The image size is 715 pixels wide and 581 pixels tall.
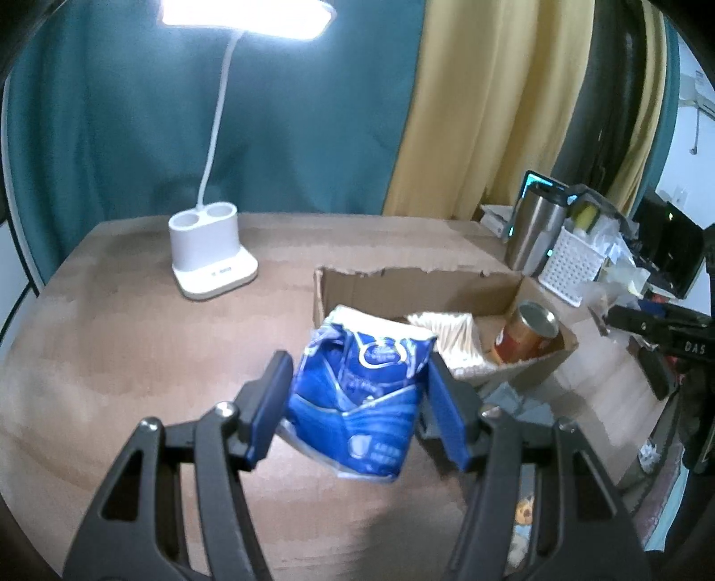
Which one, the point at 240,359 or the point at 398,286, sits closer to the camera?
the point at 240,359

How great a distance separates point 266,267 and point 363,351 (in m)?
0.270

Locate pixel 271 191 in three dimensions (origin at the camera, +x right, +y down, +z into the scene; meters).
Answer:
(-0.153, -0.175, 0.450)

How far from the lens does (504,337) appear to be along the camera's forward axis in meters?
0.257

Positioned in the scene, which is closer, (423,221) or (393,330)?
(393,330)

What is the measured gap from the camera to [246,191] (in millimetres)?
437

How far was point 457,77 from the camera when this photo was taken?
1.136 feet

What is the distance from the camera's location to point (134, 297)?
0.252 m

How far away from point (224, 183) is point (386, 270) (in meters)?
0.348

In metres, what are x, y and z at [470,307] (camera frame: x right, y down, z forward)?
(0.135, 0.021, 0.309)

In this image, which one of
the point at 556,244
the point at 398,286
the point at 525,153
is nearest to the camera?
the point at 398,286

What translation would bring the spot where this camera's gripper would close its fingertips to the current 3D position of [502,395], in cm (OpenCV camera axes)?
(10.9, 4.4, 4.3)

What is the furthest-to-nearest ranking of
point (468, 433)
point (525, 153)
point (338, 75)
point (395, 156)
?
point (525, 153), point (395, 156), point (338, 75), point (468, 433)

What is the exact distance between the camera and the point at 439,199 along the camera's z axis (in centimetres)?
54.1

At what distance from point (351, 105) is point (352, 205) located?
198 mm

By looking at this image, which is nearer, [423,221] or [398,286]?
[398,286]

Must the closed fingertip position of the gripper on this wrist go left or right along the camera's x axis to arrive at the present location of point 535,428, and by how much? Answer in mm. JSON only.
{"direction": "right", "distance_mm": 58}

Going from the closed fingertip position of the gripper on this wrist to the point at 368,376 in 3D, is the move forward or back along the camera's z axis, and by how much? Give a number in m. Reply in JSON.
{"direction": "back", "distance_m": 0.028}

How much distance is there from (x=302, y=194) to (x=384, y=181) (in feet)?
0.514

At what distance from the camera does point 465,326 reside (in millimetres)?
262

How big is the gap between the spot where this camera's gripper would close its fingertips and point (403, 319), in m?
0.170

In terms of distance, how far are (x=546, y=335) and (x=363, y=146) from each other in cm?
40.2

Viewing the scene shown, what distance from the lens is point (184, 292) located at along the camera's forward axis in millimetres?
268

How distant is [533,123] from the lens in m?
0.448

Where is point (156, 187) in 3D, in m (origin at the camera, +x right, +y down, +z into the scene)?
(-0.361, -0.184, 0.369)

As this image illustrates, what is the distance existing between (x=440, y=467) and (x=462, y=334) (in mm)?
129

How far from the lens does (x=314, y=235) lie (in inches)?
17.04
